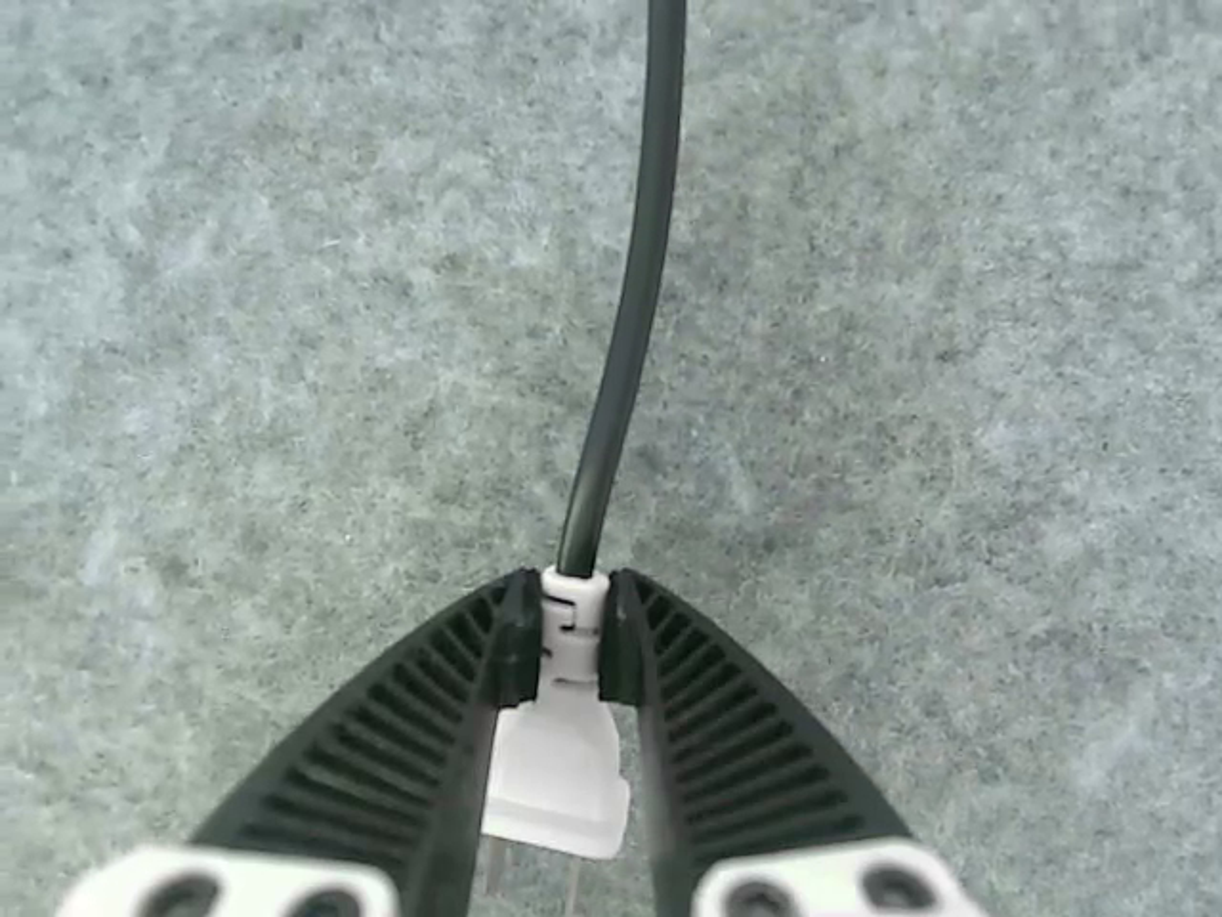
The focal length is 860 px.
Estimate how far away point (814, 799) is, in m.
0.089
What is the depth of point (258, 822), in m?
0.082
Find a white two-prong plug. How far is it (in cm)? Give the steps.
Location: (552, 767)
Opposite edges: (551, 848), (589, 580)
Size in pixels = √((589 - 551)² + (848 - 580)²) = 271 px
True size ≈ 4.2 cm
Distance = focal length × true size / size in pixels = 860 × 4.2 / 271 = 13.3 cm
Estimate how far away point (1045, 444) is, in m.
0.182
